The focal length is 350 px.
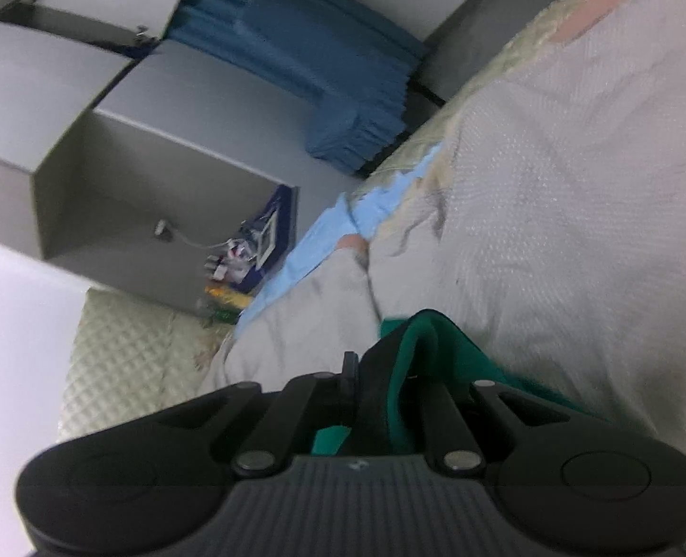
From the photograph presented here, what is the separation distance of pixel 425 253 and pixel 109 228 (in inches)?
57.09

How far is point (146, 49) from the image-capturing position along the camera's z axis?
1224mm

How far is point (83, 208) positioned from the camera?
1217 millimetres

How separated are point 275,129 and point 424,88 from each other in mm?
705

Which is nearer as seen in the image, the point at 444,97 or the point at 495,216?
the point at 495,216

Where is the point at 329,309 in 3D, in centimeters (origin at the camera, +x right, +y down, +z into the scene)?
(-1.9, 4.2, 47.8)

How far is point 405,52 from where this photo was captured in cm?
146.0

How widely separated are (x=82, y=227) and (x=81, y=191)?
201mm

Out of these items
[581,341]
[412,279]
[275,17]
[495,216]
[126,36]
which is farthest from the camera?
[126,36]

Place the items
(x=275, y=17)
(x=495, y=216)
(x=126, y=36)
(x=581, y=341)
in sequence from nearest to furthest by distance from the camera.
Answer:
1. (x=581, y=341)
2. (x=495, y=216)
3. (x=275, y=17)
4. (x=126, y=36)

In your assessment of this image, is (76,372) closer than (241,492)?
No

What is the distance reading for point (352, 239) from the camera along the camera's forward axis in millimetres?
481

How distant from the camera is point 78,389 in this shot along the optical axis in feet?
2.971

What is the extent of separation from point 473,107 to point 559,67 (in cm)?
10.7

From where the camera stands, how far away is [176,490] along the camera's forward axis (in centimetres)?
4.7

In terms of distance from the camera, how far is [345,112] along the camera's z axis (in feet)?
4.206

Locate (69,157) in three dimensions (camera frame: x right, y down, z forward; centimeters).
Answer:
(-105.5, -45.9, 97.4)

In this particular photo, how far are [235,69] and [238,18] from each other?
2.512 ft

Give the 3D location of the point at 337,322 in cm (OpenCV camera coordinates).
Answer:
(-0.7, 5.7, 45.1)

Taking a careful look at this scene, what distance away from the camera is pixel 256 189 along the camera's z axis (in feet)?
4.456

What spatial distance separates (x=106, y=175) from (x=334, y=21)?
3.746ft

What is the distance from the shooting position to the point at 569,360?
195mm

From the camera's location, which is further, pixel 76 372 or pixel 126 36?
pixel 126 36
